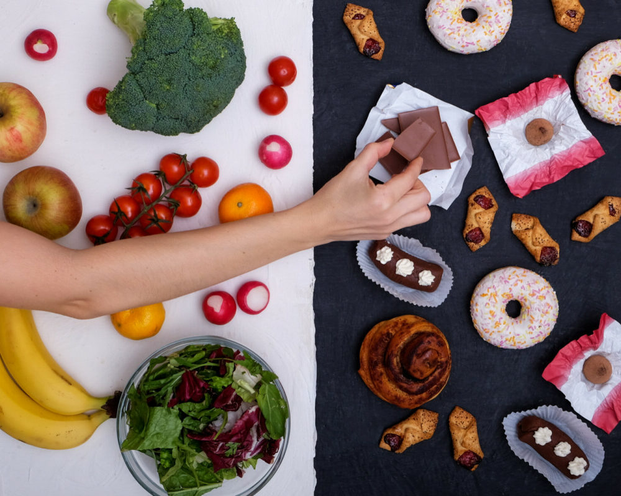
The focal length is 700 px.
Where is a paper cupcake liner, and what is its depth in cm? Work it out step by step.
Location: (399, 287)
Opposite edges: (356, 249), (450, 290)
Size in the image = √((450 − 356)² + (290 − 249)²) = 103 px
Real size ≈ 10.1 cm
Depth = focal length × real size / size in the image = 700 × 10.1 / 103 = 68.6 cm
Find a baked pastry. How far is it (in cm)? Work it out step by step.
Location: (405, 361)
Opposite edges: (366, 335), (443, 387)
Size in the image = √((443 − 366)² + (387 − 335)²) = 93 px
Real size ≈ 8.9 cm
Depth = focal length × real size / size in the image = 700 × 8.9 / 93 = 67.0 cm
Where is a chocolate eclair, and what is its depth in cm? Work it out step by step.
Location: (405, 267)
Opposite edges: (369, 248), (439, 284)
Size in the image = √((439 − 369)² + (284 − 248)²) = 79 px
Real size ≈ 7.5 cm
Depth = focal length × real size / size in the image = 700 × 7.5 / 79 = 66.5 cm
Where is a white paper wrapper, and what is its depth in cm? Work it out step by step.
Location: (448, 115)
Opposite edges: (381, 95), (462, 184)
Size in the image = √((462 − 381)² + (184 − 95)²) = 120 px
Real size ≈ 12.1 cm
Depth = focal length × real size / size in the image = 700 × 12.1 / 120 = 70.6 cm
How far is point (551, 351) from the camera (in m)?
0.714
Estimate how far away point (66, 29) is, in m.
0.676
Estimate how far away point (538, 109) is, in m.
0.706
